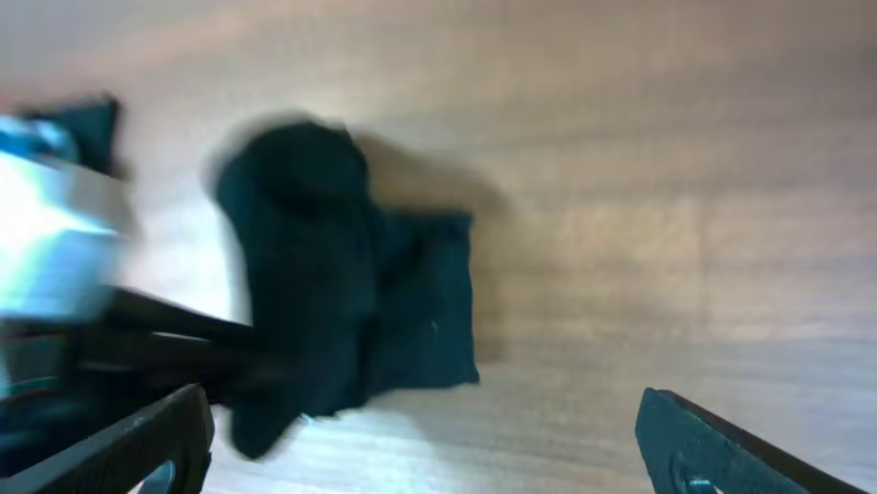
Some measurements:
> What is the forward (approach-axis) distance from the jaw tips to the fabric at column 361, row 283?
A) 41.6 cm
B) 28.7 cm
C) 19.8 cm
C) 19.8 cm
